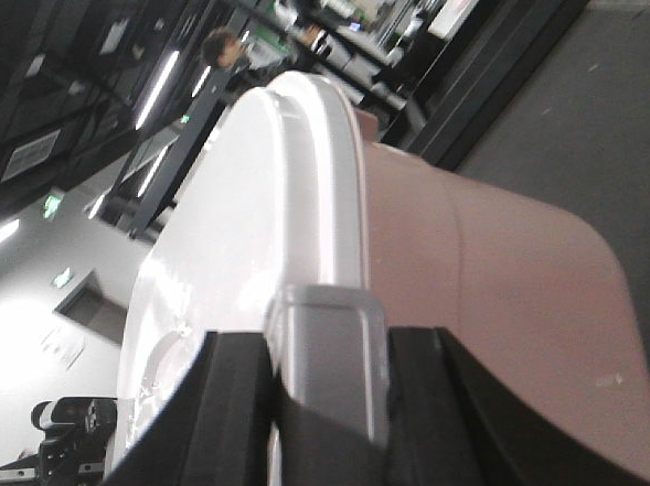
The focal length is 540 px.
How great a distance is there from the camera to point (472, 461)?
0.076 metres

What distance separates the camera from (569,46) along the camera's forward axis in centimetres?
81.7

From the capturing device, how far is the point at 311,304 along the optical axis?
11.0 cm

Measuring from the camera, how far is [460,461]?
0.076 metres

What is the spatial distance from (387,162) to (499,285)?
0.052 metres

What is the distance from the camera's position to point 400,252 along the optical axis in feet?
0.517

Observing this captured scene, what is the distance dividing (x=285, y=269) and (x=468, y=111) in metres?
0.844

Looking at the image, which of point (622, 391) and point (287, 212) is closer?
point (287, 212)

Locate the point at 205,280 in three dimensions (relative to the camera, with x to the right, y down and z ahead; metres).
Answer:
(-0.044, 0.014, 0.203)

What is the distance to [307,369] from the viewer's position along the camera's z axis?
0.327 ft

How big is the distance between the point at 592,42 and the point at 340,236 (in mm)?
801

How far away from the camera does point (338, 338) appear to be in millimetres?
106

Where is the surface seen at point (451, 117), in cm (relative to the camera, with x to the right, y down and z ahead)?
(21.5, -21.4, 92.2)

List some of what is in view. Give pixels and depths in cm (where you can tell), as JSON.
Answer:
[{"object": "matching grey latch", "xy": [327, 358], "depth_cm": 10.2}, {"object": "person", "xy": [227, 45]}]

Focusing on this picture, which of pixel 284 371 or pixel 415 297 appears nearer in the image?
pixel 284 371

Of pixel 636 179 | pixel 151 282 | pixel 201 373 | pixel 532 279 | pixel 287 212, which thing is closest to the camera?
pixel 201 373

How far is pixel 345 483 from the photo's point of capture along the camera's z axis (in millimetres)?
89

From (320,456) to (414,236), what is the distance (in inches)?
3.33
